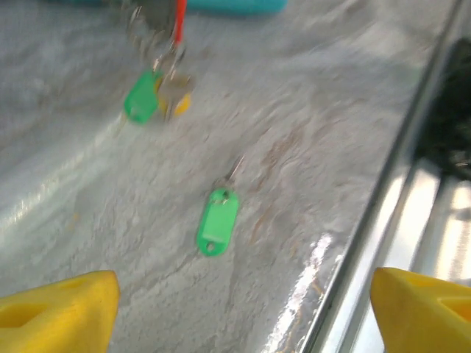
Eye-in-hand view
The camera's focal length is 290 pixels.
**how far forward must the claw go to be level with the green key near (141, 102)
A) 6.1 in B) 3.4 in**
A)

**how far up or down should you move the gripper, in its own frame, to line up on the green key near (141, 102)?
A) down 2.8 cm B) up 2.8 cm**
B)

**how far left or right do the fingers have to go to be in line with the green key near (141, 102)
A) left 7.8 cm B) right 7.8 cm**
A)

